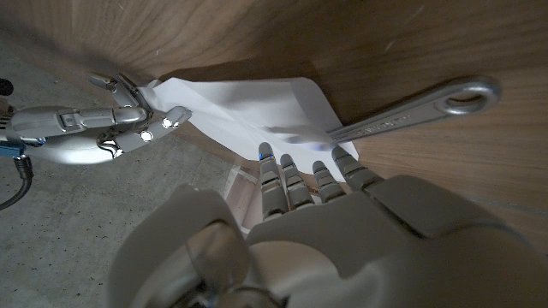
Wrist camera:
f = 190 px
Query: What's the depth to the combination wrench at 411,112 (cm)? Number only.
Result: 12.0
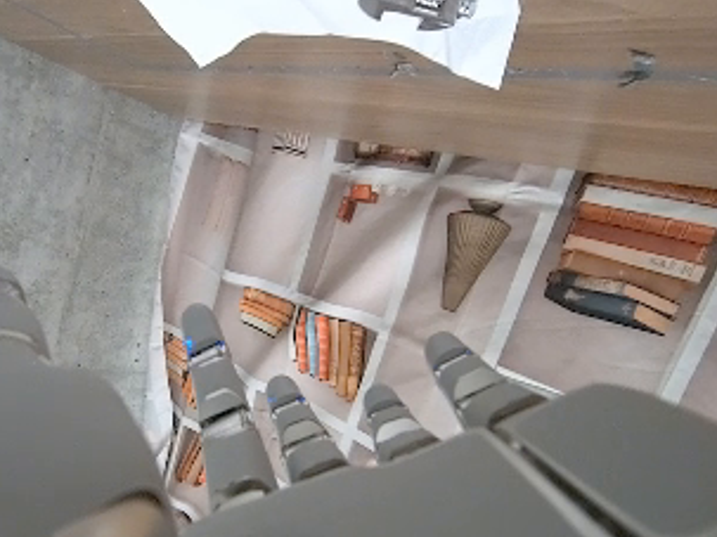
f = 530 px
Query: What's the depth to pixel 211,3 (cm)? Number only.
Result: 43.1
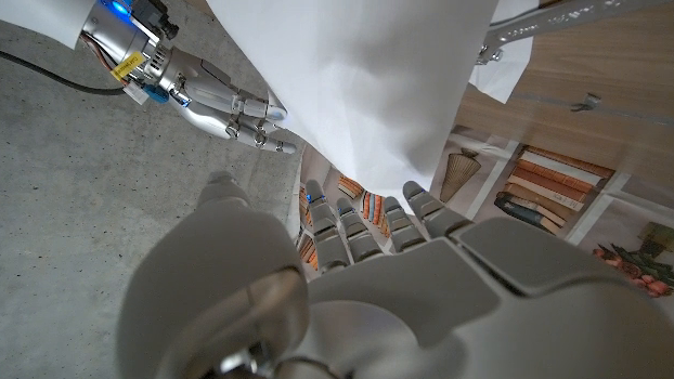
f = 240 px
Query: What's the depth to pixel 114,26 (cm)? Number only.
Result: 24.8
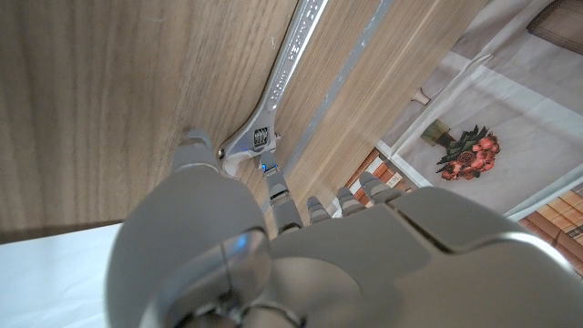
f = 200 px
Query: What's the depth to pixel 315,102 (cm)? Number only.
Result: 22.5
